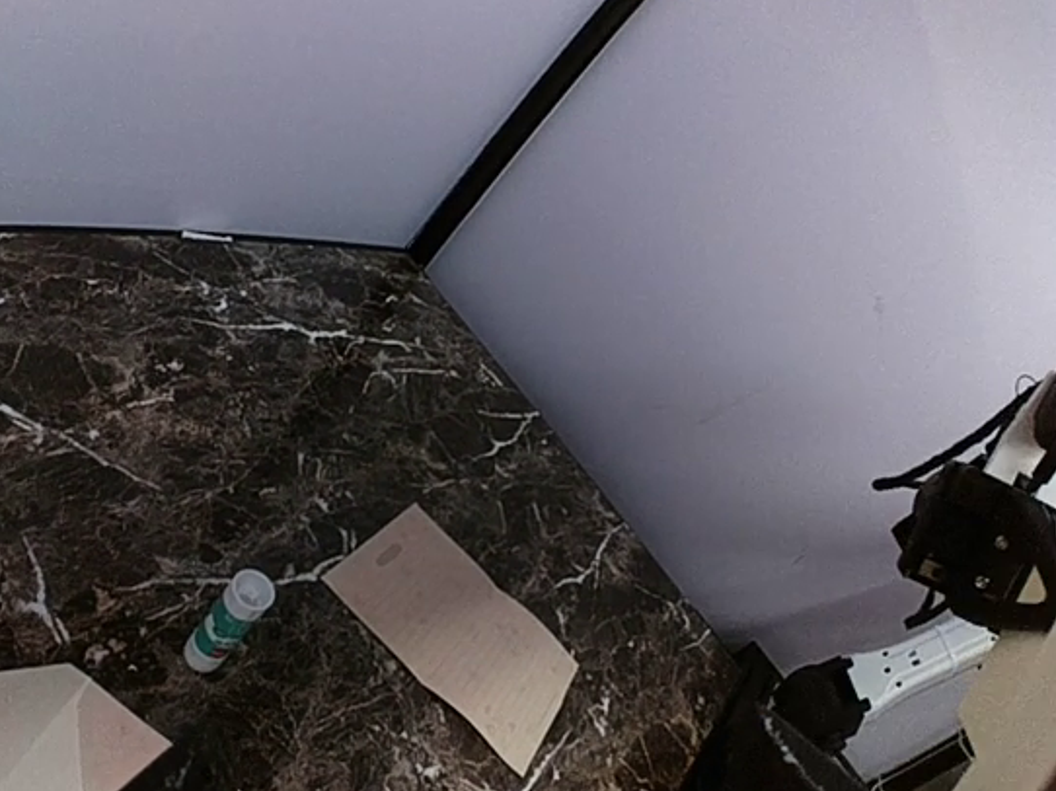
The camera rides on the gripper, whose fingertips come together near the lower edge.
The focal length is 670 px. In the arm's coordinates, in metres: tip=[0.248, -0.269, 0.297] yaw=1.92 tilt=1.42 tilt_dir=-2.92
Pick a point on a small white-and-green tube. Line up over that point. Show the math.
Small white-and-green tube: at (230, 618)
Going straight down, the gripper lands: below the image
Error right in the image ≈ 0.002 m
Error up in the image ≈ 0.148 m
Image right, in the arm's axes = (cos(yaw), sin(yaw)) = (cos(1.92), sin(1.92)) = (-0.342, 0.940)
Image up, in the arm's axes = (-sin(yaw), cos(yaw)) = (-0.940, -0.342)
Move = error right × image right + error up × image up = 0.002 × (-0.342, 0.940) + 0.148 × (-0.940, -0.342) = (-0.140, -0.049) m
Goal = tip + move = (0.248, -0.269) + (-0.140, -0.049) = (0.108, -0.318) m
Length of the move = √((-0.140)² + (-0.049)²) = 0.148 m
Lined up to begin with (within 0.02 m)? 0.148 ≥ 0.02, so no
